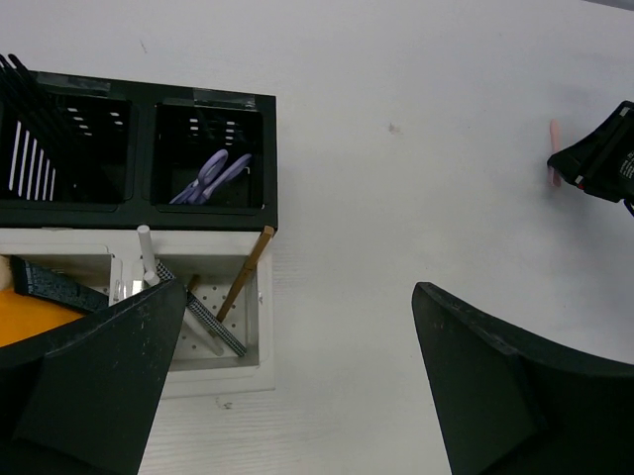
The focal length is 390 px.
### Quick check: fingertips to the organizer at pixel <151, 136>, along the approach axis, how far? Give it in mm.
about 141 mm

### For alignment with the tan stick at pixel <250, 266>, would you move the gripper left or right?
left

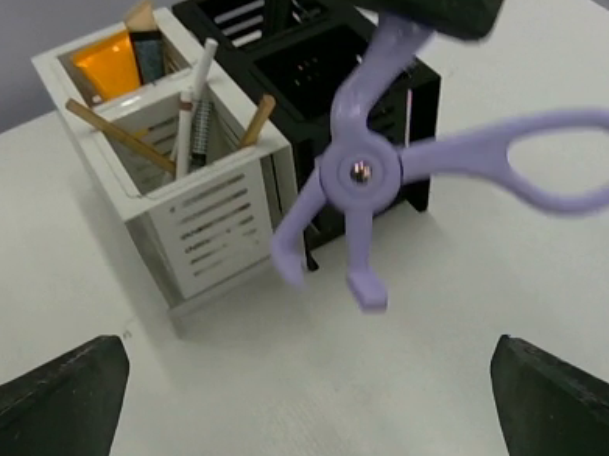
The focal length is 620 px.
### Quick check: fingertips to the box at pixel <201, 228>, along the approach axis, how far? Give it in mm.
about 183 mm

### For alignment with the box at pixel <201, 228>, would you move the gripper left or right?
left

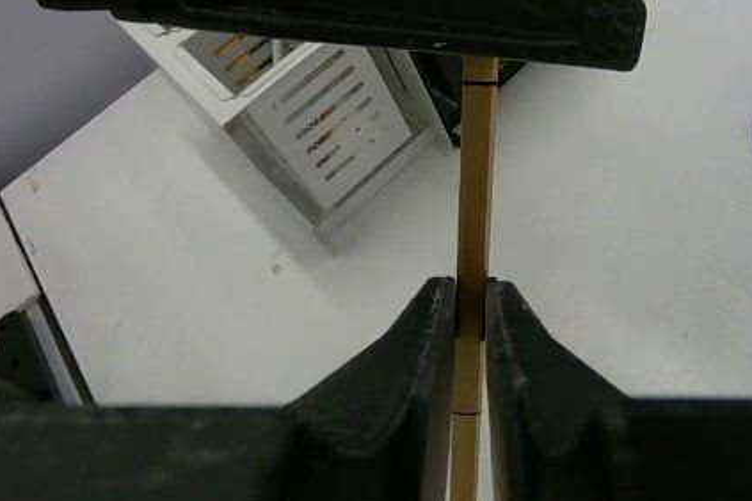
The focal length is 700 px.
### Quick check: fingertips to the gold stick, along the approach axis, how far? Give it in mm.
about 23 mm

